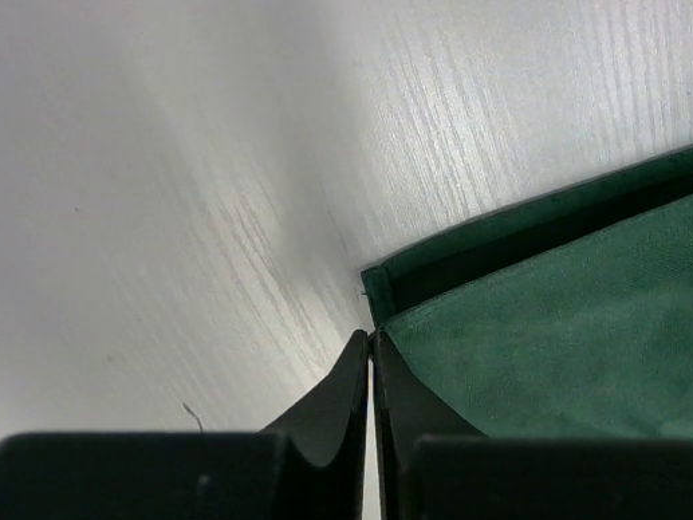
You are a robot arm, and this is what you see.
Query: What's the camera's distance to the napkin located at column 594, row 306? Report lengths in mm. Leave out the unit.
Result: 171
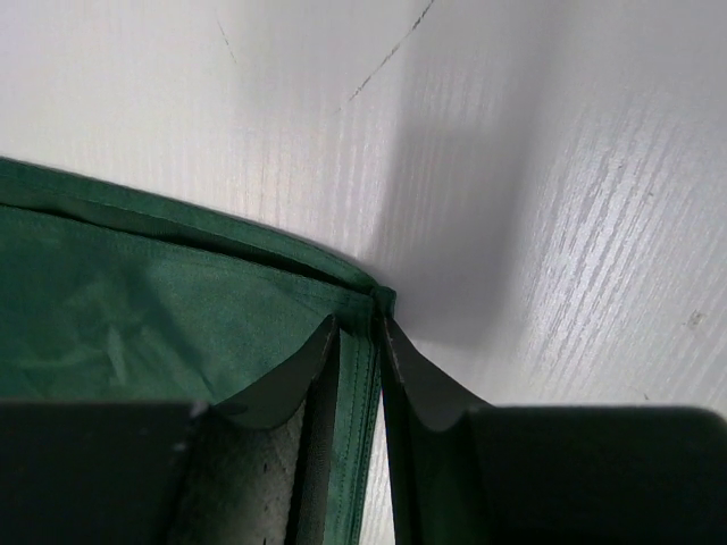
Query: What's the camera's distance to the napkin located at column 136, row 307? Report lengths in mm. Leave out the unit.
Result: 186
